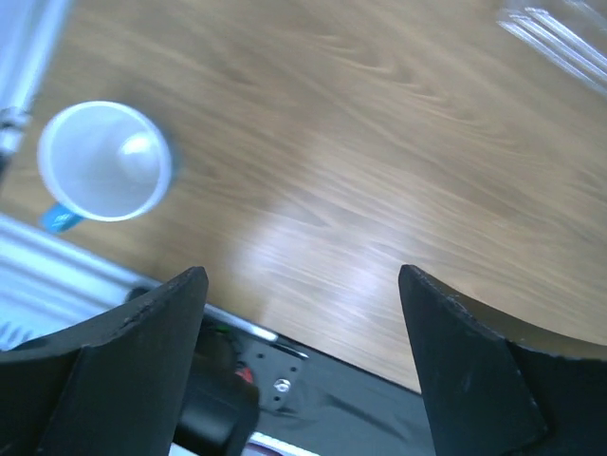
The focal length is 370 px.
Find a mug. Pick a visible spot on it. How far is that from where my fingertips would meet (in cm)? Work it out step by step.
Where the fingertips would meet: at (302, 274), depth ≈ 14.9 cm
Mug: at (106, 161), depth ≈ 31.0 cm
Ahead = object depth − fingertip depth = 31.0 − 14.9 = 16.1 cm
Right of the fingertips ≈ -16.7 cm
Down from the fingertips ≈ -7.5 cm
Total distance = √(ahead² + right² + down²) = √(16.1² + (-16.7)² + (-7.5)²) = 24.4 cm
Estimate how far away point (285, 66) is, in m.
0.349
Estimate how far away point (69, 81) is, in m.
0.329
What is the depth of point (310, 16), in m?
0.343
